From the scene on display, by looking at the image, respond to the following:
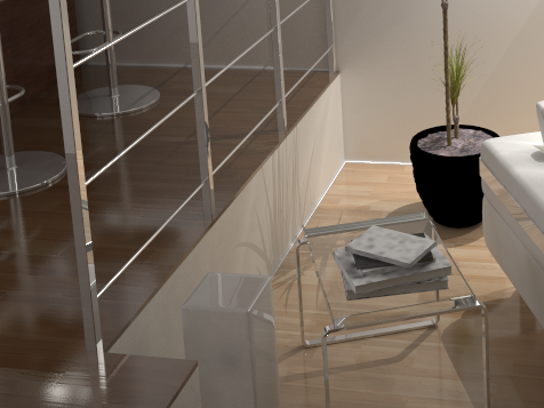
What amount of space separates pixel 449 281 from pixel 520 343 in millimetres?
561

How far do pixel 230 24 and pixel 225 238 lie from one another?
161cm

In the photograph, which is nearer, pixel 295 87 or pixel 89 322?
pixel 89 322

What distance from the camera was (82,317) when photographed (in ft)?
8.78

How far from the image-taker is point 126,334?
2813 mm

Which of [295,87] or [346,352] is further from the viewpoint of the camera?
[295,87]

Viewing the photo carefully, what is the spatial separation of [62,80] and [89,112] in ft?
6.39

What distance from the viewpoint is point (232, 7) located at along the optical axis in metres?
4.70

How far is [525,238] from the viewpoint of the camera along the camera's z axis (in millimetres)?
3095

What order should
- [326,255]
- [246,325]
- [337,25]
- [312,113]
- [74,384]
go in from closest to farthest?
[74,384] < [246,325] < [326,255] < [312,113] < [337,25]

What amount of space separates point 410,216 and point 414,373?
470 mm

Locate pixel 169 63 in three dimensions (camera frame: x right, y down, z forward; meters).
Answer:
(-0.50, -0.67, 4.93)

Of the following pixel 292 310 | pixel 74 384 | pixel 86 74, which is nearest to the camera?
pixel 74 384

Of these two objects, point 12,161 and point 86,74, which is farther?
point 86,74

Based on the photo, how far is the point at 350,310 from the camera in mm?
2855

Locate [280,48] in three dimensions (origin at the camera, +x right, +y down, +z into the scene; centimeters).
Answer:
(3, -59, 387)

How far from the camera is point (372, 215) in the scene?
4.30 meters

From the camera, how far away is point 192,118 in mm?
4219

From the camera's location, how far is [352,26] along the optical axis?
179 inches

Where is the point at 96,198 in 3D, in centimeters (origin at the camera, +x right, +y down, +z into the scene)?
(-59, -3, 356)

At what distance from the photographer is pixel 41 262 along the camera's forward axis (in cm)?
317

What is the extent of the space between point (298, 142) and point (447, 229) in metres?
0.69

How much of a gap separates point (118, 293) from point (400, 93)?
6.78 ft
